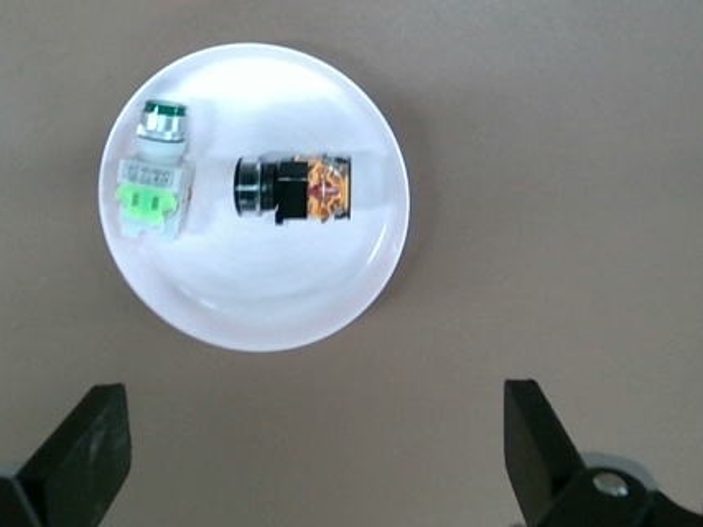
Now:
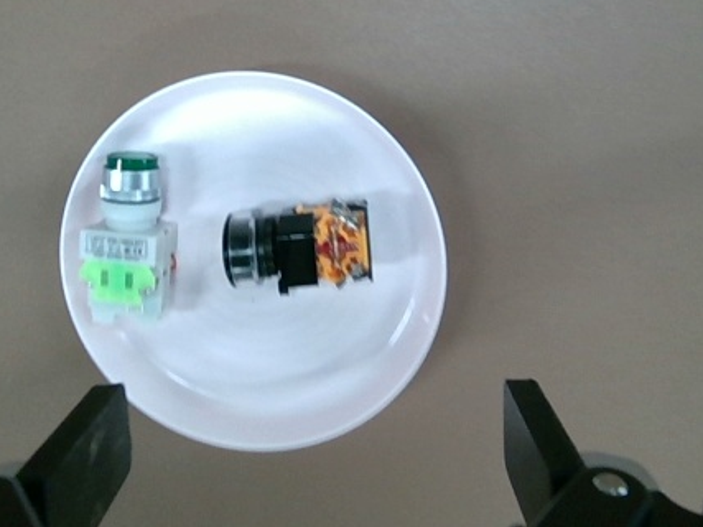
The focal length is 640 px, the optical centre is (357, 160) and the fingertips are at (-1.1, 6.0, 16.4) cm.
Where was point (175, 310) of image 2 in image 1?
[187, 233]
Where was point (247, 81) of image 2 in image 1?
[263, 52]
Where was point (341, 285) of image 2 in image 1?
[325, 221]
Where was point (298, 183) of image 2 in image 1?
[297, 138]
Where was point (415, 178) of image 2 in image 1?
[391, 143]
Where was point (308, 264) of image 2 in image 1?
[301, 202]
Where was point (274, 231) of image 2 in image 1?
[275, 173]
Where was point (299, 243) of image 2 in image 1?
[294, 184]
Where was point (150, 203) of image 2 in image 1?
[177, 142]
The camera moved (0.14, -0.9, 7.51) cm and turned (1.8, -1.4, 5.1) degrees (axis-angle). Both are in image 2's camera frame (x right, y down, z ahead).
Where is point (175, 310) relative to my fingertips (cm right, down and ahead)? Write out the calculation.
Match in image 1: (187, 233)
Lens distortion: small
Corrected for the turn = (187, 233) rotated by (-1.8, 1.4, -5.1) degrees = (211, 267)
Shift in y = 267 - 310 = -43 px
Pixels from centre = 267 - 160 = 107 px
Depth = (focal length × move down - pixels from centre × move ahead) / shift = (640 × (-0.9) - 107 × 7.51) / (-43) = (-576 - 803.57) / (-43) = -1379.57 / (-43) = 32.1 cm
Right of the camera = (x - centre x) × depth / focal length = (175 - 357) × 32.1 / 640 = -9.1 cm
Down from the camera = (y - centre y) × depth / focal length = (310 - 160) × 32.1 / 640 = 7.5 cm
From the fingertips = (right, down, depth) - fingertips = (-9.1, 7.5, 32.1) - (-1.1, 6.0, 16.4) = (-8.0, 1.5, 15.7) cm
If I closed now, would that point be between the fingertips? no
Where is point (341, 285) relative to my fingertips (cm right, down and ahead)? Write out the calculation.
Match in image 1: (325, 221)
Lens distortion: small
Corrected for the turn = (325, 221) rotated by (-1.8, 1.4, -5.1) degrees = (347, 243)
Shift in y = 243 - 285 = -42 px
Pixels from centre = 243 - 160 = 83 px
Depth = (focal length × move down - pixels from centre × move ahead) / shift = (640 × (-0.9) - 83 × 7.51) / (-42) = (-576 - 623.33) / (-42) = -1199.33 / (-42) = 28.6 cm
Right of the camera = (x - centre x) × depth / focal length = (341 - 357) × 28.6 / 640 = -0.7 cm
Down from the camera = (y - centre y) × depth / focal length = (285 - 160) × 28.6 / 640 = 5.6 cm
From the fingertips = (right, down, depth) - fingertips = (-0.7, 5.6, 28.6) - (-1.1, 6.0, 16.4) = (0.4, -0.4, 12.2) cm
If I closed now, would that point be between the fingertips? no
